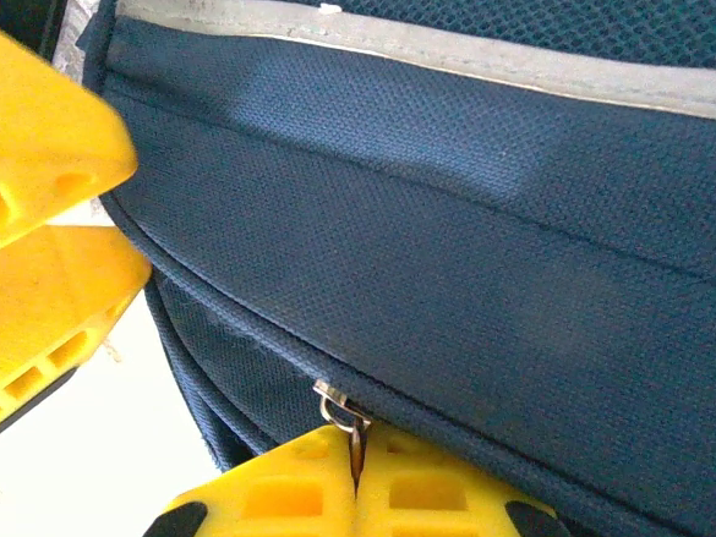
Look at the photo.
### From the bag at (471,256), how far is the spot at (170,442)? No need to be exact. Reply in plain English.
Around 23 cm, point to point.

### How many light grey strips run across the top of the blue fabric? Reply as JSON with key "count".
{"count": 1}

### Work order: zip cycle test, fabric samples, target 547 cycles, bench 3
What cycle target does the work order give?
The work order gives a target of 547 cycles.

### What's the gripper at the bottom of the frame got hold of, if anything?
a metal zip pull

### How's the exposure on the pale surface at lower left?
very bright, washed out

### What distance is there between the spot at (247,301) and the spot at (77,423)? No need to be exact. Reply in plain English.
24 cm or so.

